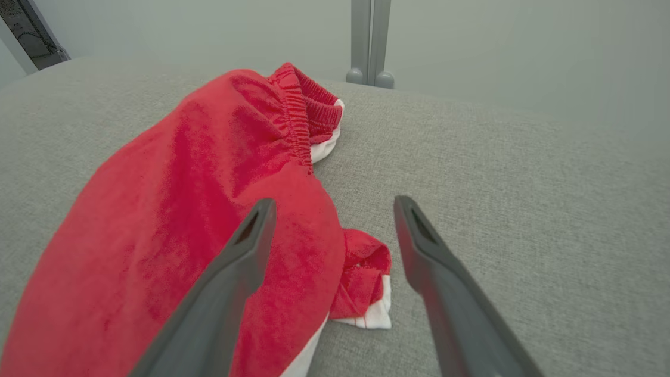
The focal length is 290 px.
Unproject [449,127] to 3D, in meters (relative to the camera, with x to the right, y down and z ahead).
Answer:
(0.103, -0.056, 0.269)

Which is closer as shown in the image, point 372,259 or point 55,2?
point 372,259

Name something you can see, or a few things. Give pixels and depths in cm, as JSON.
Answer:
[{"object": "garment", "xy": [192, 231], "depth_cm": 12.5}]

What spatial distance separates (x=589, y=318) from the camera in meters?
0.149

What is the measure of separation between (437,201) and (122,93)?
0.356m

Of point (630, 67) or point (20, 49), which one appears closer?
point (630, 67)

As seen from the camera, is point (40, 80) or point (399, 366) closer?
point (399, 366)

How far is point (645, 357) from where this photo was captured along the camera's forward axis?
13.6 centimetres

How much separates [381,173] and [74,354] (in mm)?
191

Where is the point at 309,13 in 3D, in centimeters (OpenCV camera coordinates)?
(-5.2, -35.7, 58.9)

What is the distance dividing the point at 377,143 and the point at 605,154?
0.612 feet

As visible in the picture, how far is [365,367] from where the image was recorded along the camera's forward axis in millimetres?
136

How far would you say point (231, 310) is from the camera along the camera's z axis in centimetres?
7.0

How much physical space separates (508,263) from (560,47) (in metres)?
0.514

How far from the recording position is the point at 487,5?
1.593ft

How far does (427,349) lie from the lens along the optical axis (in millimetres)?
141

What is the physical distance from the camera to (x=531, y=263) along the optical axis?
0.170 metres

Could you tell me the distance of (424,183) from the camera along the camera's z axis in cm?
21.3
